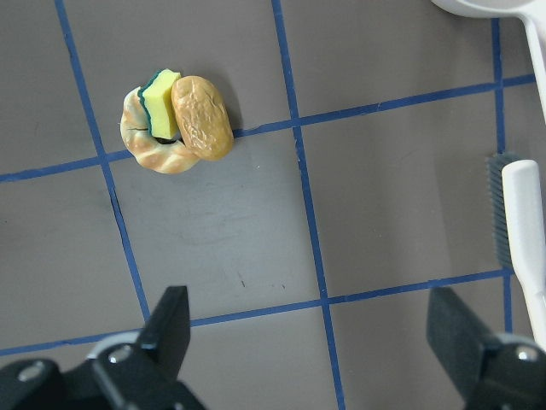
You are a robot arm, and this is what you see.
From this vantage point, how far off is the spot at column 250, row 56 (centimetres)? Approximately 44.8 centimetres
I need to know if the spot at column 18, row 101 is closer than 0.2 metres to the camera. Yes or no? No
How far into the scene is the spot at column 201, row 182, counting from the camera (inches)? Approximately 18.9 inches
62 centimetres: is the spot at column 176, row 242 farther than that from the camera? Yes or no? No
